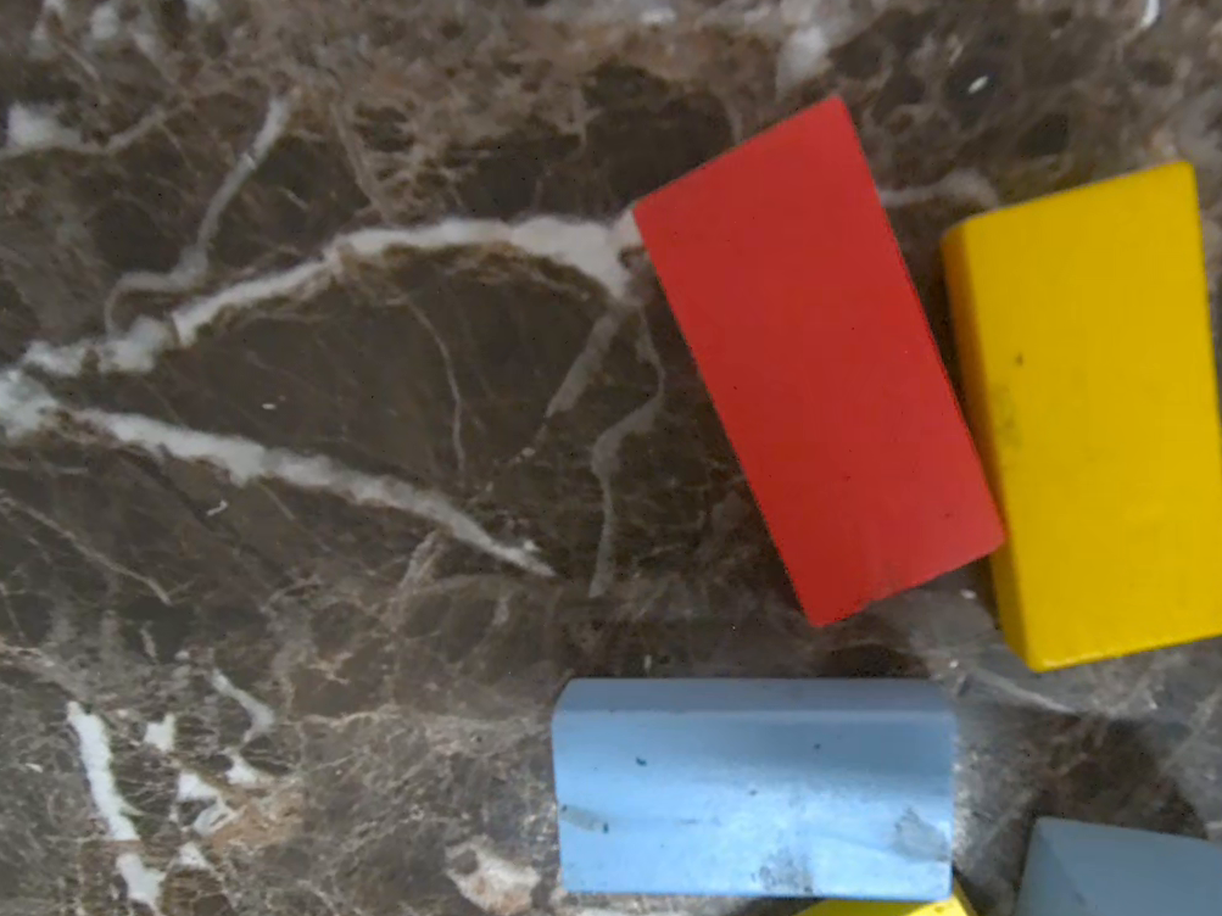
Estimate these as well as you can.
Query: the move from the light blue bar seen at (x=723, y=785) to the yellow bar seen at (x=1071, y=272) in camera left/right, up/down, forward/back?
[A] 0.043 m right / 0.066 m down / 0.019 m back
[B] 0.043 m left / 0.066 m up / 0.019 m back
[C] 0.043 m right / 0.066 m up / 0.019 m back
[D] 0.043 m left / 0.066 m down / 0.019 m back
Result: C
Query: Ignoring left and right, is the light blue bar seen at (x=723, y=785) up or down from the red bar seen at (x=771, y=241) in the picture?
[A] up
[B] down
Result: B
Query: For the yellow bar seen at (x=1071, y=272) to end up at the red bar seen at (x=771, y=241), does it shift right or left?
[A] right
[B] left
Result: B
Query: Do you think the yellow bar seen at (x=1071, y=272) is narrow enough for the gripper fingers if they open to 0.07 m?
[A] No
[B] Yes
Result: B
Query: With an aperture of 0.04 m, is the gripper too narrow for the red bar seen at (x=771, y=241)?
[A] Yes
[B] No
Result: B
